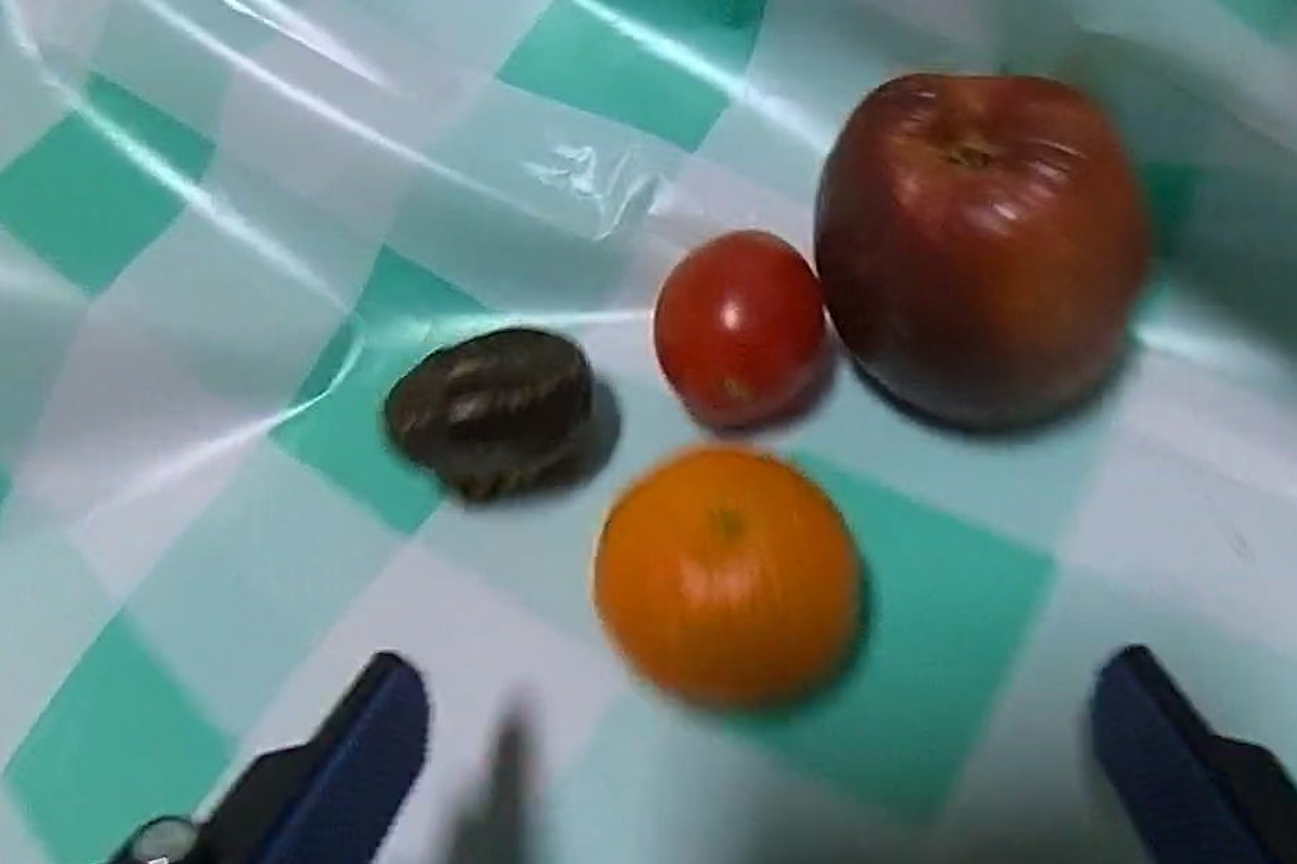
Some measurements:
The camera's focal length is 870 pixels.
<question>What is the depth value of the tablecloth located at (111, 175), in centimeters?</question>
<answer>About 16.8 centimeters</answer>
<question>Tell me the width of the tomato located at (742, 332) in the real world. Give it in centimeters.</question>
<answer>About 3.3 centimeters</answer>
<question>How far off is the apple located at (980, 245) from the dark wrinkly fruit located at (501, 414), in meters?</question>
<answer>About 0.088 meters</answer>
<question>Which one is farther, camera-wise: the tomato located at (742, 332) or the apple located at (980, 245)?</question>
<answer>The tomato</answer>
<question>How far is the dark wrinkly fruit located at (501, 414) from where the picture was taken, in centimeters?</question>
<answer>About 15.0 centimeters</answer>
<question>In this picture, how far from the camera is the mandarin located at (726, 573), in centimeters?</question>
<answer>About 12.1 centimeters</answer>
